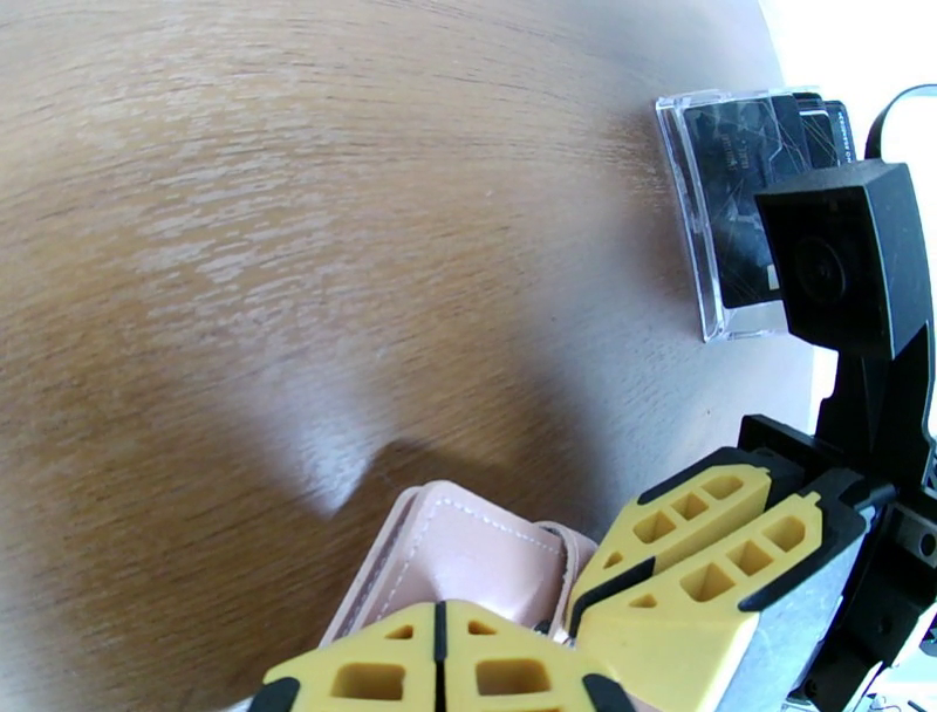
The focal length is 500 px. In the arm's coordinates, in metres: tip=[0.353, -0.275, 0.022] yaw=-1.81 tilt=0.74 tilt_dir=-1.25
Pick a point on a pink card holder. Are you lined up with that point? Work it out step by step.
Pink card holder: at (446, 545)
Where the gripper would land, going straight down: (446, 602)
Gap right in the picture: about 0.001 m
Gap up in the picture: about 0.014 m
Picture right, in the arm's axes = (cos(yaw), sin(yaw)) = (cos(-1.81), sin(-1.81)) = (-0.237, -0.972)
Picture up, in the arm's axes = (-sin(yaw), cos(yaw)) = (0.972, -0.237)
Move = gap right * picture right + gap up * picture up = 0.001 * (-0.237, -0.972) + 0.014 * (0.972, -0.237) = (0.013, -0.004) m
Goal = tip + move = (0.353, -0.275) + (0.013, -0.004) = (0.366, -0.279) m
Distance to move = sqrt(0.013^2 + (-0.004)^2) = 0.014 m
Lined up (within 0.02 m)? 0.014 < 0.02, so yes
